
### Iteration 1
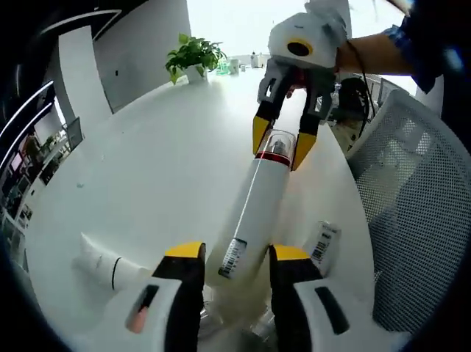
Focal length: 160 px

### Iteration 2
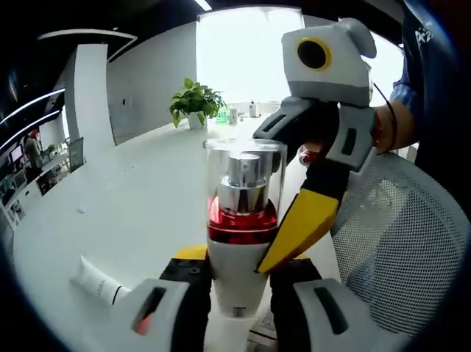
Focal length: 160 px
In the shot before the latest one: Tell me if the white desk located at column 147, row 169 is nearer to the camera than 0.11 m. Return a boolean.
False

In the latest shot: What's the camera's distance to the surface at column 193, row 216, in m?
0.276 m.

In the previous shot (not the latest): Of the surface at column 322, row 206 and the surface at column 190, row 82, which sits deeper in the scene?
The surface at column 190, row 82.

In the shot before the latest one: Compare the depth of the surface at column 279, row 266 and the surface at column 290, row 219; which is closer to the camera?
The surface at column 279, row 266.

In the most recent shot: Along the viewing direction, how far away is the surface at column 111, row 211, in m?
0.271 m.

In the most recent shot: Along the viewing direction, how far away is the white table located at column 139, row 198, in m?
0.323 m.

